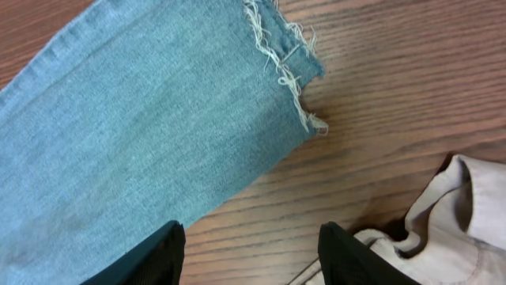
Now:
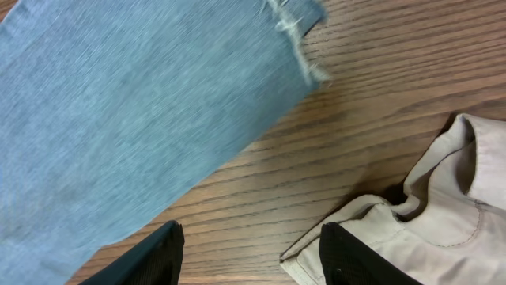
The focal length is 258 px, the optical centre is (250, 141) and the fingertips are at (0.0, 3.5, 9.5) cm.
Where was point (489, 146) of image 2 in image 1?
[485, 187]
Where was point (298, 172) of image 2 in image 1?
[303, 205]
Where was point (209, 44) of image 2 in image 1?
[216, 91]
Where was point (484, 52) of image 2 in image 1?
[476, 99]
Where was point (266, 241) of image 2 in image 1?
[272, 271]
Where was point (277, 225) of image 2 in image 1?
[282, 255]
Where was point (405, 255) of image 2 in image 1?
out of view
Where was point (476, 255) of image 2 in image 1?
out of view
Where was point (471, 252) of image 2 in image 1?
out of view
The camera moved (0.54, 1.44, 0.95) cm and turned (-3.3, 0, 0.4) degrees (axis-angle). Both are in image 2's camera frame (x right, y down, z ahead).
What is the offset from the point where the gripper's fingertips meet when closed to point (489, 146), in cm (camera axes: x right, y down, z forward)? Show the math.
Match in image 1: (485, 187)
Lens distortion: small
Corrected for the turn = (485, 187) rotated by (3.3, 0, -0.4) degrees = (483, 170)
Parallax in y = 170 − 146 = 24 px
Pixels from centre = 170 − 141 = 29 px
Depth = (focal length × move down − pixels from centre × move ahead) ÷ parallax = (258 × 1.44 − 29 × 0.95) ÷ 24 = (371.52 − 27.55) ÷ 24 = 343.97 ÷ 24 = 14.3 cm
Right of the camera ≈ 13.5 cm
Down from the camera ≈ 0.3 cm
Offset = (right, down, depth) − fingertips = (13.5, 0.3, 14.3) − (0.0, 3.5, 9.5) = (13.5, -3.2, 4.8) cm
Would the fingertips close on that exact spot? no
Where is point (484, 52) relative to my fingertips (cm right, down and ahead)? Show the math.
Match in image 1: (476, 99)
Lens distortion: small
Corrected for the turn = (476, 99) rotated by (3.3, 0, -0.4) degrees = (478, 82)
Parallax in y = 82 − 52 = 30 px
Pixels from centre = 82 − 141 = -59 px
Depth = (focal length × move down − pixels from centre × move ahead) ÷ parallax = (258 × 1.44 − (-59) × 0.95) ÷ 30 = (371.52 − (-56.05)) ÷ 30 = 427.57 ÷ 30 = 14.3 cm
Right of the camera = (x − centre x) × depth ÷ focal length = (484 − 250) × 14.3 ÷ 258 = 13.0 cm
Down from the camera = (y − centre y) × depth ÷ focal length = (52 − 141) × 14.3 ÷ 258 = -4.9 cm
Offset = (right, down, depth) − fingertips = (13.0, -4.9, 14.3) − (0.0, 3.5, 9.5) = (13.0, -8.4, 4.8) cm
Would the fingertips close on that exact spot? no
